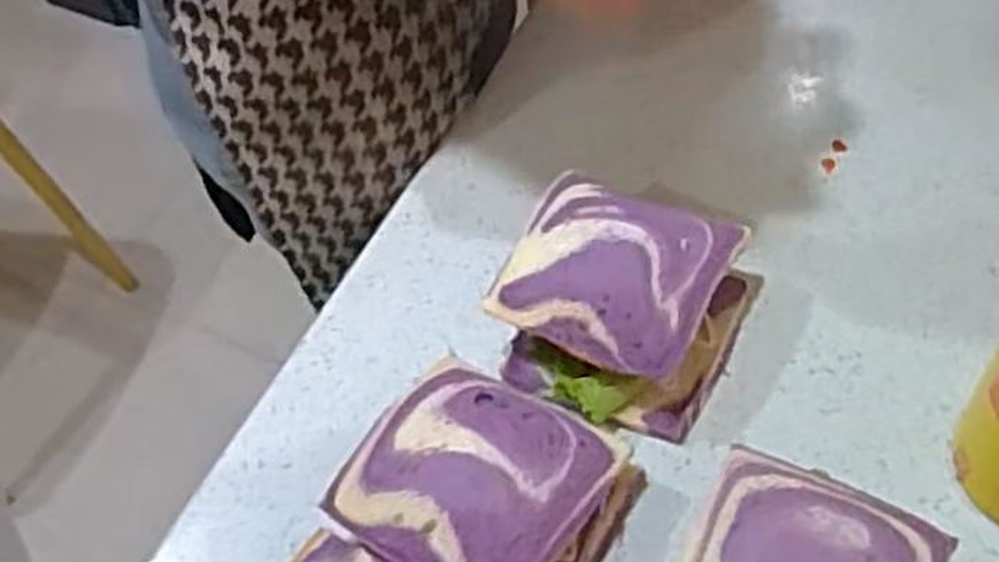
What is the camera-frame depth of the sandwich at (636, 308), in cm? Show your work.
Opposite edges: (510, 253), (731, 353)
Actual size across the line of sight ~ 13.5 cm
Size in pixels = sqrt((731 - 510)**2 + (353 - 253)**2) = 243 px
Focal length ~ 1030 px
Depth = focal length * actual size / size in pixels = 1030 * 13.5 / 243 = 57.2 cm
